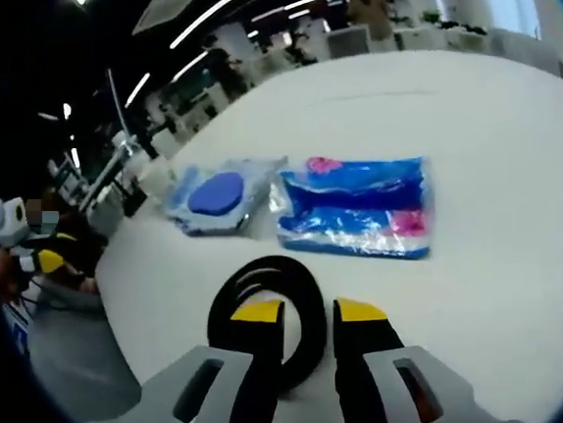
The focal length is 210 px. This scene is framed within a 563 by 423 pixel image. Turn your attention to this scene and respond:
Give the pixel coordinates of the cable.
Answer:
(314,319)

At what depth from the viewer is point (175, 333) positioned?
0.166 m

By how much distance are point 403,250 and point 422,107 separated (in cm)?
25.6

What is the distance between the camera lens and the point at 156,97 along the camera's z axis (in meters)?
3.569

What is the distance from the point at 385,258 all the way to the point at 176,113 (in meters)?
4.955

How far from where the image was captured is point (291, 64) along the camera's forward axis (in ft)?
7.678

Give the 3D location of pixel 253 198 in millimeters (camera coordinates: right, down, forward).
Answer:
(-32, -14, 233)

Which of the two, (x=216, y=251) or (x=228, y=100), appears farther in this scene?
(x=228, y=100)

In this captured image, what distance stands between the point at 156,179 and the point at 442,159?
0.399 m

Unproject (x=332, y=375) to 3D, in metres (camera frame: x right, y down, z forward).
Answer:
(0.029, 0.102, 0.096)

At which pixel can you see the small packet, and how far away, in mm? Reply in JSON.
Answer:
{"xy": [356, 207], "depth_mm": 159}

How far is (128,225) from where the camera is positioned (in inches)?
16.97

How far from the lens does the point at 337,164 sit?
21.3 centimetres

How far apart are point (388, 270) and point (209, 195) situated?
0.240 meters

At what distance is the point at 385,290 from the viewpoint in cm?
11.9

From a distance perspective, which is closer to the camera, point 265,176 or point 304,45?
point 265,176

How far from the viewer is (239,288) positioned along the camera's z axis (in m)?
0.168

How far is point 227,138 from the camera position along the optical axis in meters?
0.470

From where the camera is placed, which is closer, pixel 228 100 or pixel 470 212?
pixel 470 212
